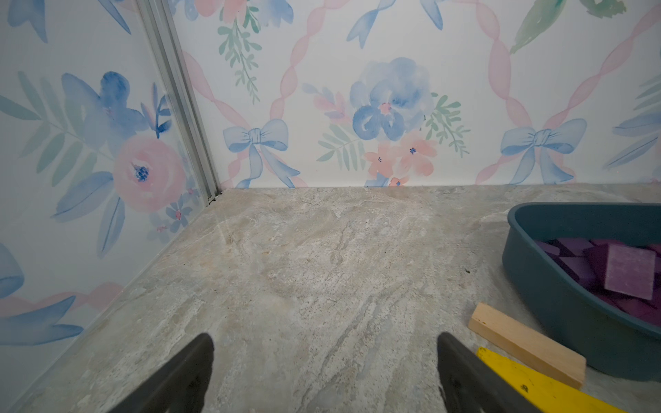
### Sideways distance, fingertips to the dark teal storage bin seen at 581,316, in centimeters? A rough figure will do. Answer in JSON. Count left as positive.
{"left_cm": -19}

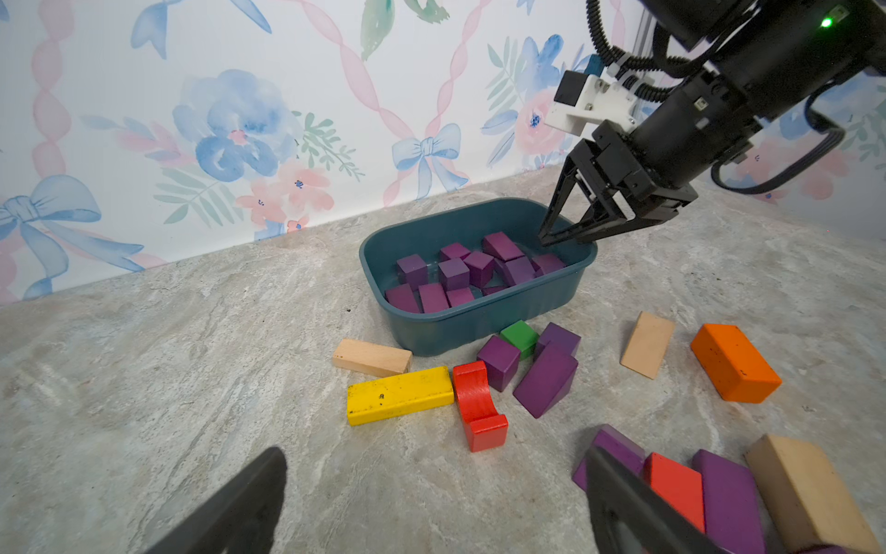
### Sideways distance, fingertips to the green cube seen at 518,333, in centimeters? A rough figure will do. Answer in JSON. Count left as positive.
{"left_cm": -8}

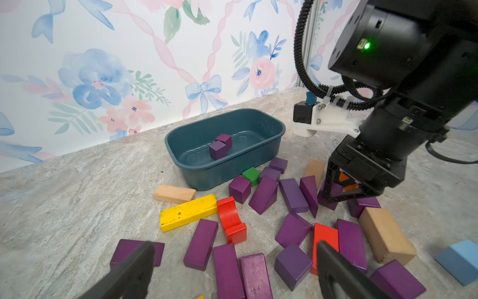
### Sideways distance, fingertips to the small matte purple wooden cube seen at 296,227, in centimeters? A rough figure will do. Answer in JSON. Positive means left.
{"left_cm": -8}

